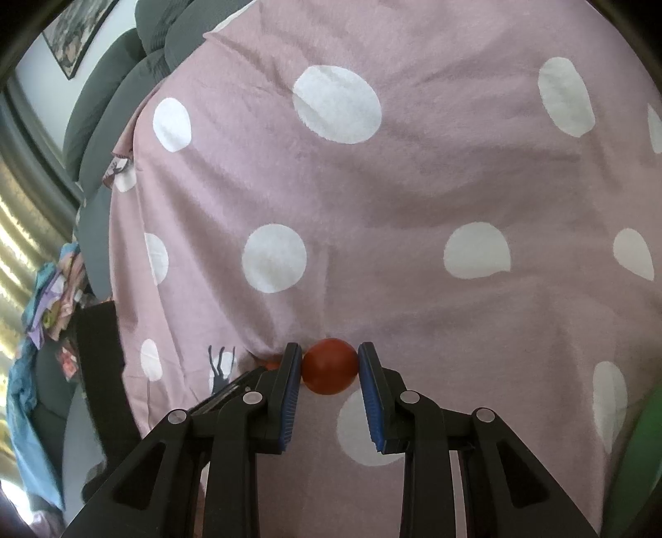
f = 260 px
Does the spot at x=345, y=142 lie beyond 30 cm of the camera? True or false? false
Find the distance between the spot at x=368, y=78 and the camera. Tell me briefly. Its depth is about 14.0 cm.
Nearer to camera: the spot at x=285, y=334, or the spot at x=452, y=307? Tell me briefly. The spot at x=452, y=307, by the look of it.
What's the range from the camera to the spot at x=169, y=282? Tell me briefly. Its depth is about 27.9 cm.
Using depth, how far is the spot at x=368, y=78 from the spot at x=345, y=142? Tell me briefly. Just about 5.7 cm.
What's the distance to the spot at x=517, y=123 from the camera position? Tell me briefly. Looks like 12.7 cm.
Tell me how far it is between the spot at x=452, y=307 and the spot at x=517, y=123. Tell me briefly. Just about 16.1 cm.
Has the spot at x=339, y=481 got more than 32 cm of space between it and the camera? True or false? false
